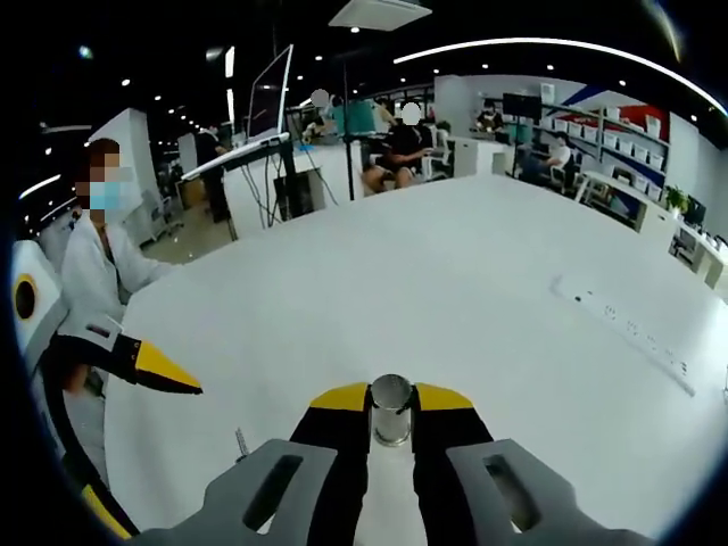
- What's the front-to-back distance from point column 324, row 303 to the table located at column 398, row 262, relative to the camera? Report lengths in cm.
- approximately 5.8 centimetres
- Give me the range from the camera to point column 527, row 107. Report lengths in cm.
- approximately 234.8 centimetres
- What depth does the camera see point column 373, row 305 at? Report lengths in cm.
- approximately 24.9 centimetres
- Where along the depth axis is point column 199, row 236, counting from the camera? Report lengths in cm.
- approximately 245.5 centimetres
